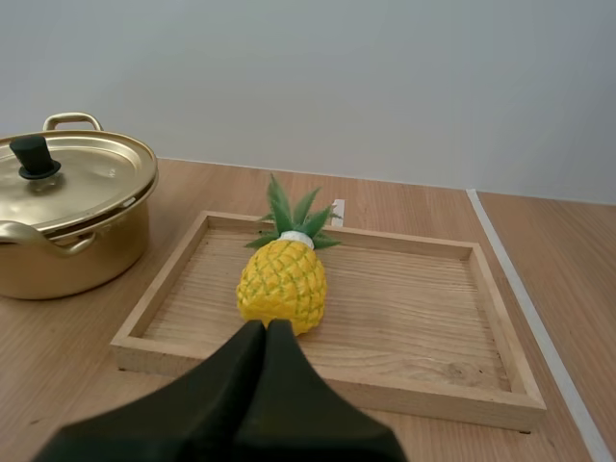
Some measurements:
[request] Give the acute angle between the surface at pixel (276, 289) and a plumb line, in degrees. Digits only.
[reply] 49
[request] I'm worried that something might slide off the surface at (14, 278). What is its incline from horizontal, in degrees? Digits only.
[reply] 78
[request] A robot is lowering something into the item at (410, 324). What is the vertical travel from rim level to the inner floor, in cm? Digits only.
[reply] 1.6
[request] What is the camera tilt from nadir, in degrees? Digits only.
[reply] 55
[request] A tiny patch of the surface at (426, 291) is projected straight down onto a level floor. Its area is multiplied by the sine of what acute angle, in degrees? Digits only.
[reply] 89
